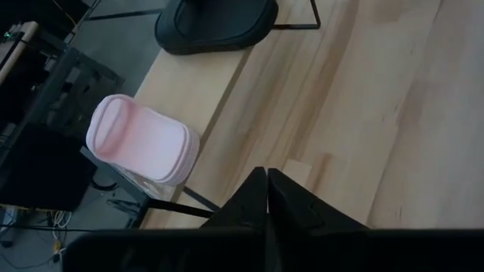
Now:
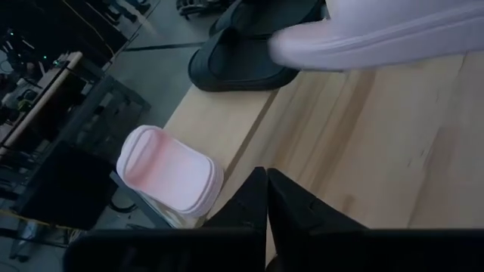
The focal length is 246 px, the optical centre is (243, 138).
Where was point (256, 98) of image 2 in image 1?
[229, 59]
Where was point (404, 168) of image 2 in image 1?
[379, 123]
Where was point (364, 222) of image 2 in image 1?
[342, 178]
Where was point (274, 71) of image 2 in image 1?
[246, 27]
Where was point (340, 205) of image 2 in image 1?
[318, 165]
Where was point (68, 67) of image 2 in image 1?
[23, 40]
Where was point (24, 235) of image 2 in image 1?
[5, 221]
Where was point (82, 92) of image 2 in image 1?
[45, 68]
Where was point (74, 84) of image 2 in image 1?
[33, 58]
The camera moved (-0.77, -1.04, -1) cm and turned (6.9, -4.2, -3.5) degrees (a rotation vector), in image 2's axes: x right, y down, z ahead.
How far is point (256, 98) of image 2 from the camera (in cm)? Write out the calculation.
In image 1: (229, 59)
Lens distortion: small
Without the rotation = (229, 59) rotated by (-6.9, 4.2, 3.5) degrees = (251, 91)
Disparity in y = 91 - 98 = -7 px, too small to triangulate
Depth ≈ 36.3 cm
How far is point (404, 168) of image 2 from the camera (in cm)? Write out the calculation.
In image 1: (379, 123)
Lens distortion: small
Without the rotation = (379, 123) rotated by (-6.9, 4.2, 3.5) degrees = (404, 162)
Disparity in y = 162 - 168 = -6 px, too small to triangulate
Depth ≈ 34.3 cm
